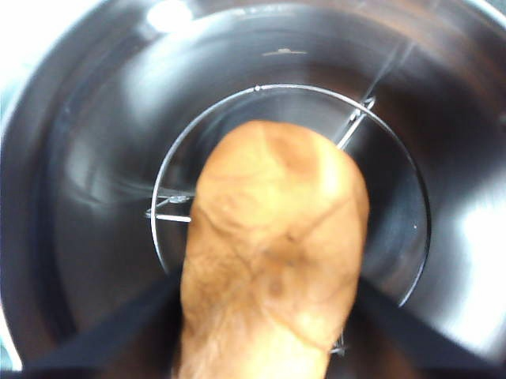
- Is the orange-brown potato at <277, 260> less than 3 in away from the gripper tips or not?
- yes
